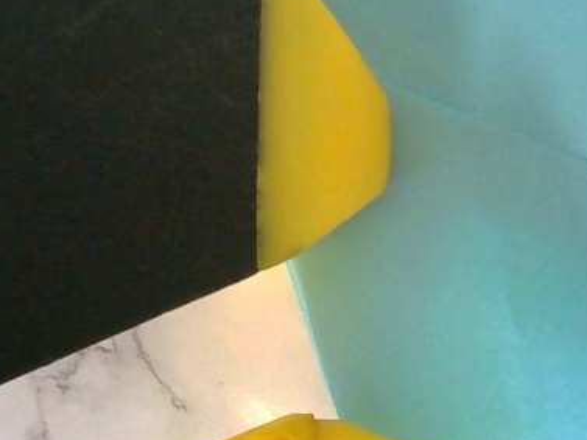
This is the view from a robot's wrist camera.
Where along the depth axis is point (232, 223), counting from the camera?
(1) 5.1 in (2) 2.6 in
2
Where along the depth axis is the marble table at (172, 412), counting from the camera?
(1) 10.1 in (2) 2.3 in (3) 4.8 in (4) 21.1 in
3
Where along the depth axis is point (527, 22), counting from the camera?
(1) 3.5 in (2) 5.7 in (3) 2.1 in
1
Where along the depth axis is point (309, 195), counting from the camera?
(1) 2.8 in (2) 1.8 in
1
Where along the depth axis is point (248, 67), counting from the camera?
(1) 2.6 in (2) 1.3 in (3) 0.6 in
1
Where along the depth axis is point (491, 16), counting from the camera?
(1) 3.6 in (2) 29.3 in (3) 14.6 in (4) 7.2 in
1
